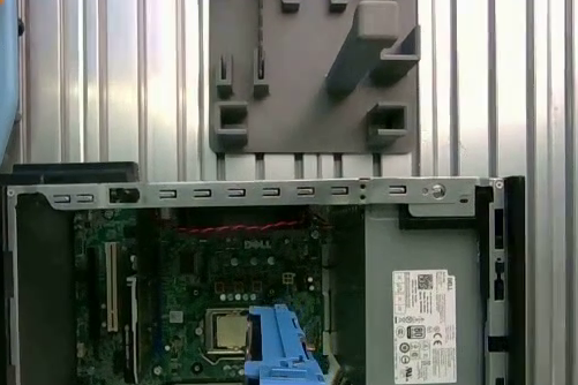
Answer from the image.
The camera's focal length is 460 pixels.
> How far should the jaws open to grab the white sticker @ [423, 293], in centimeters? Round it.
4 centimeters
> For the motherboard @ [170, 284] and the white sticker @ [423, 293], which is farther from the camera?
the motherboard
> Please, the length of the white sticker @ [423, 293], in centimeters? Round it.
8 centimeters
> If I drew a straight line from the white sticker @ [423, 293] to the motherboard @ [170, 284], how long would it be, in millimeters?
242 millimeters
